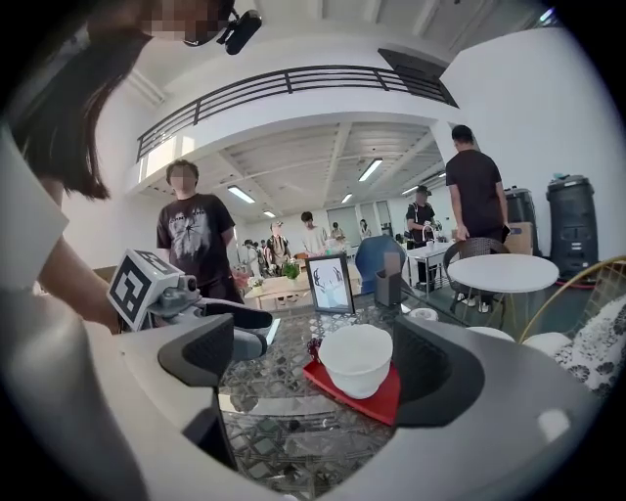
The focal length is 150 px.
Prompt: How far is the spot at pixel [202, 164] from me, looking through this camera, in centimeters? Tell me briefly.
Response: It's roughly 211 cm from the lens.

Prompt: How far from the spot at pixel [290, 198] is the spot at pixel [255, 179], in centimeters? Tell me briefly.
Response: approx 149 cm

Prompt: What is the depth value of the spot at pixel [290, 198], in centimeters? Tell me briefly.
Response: It's roughly 451 cm from the lens.

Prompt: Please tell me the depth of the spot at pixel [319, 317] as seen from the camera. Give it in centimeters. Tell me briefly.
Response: That's 47 cm.

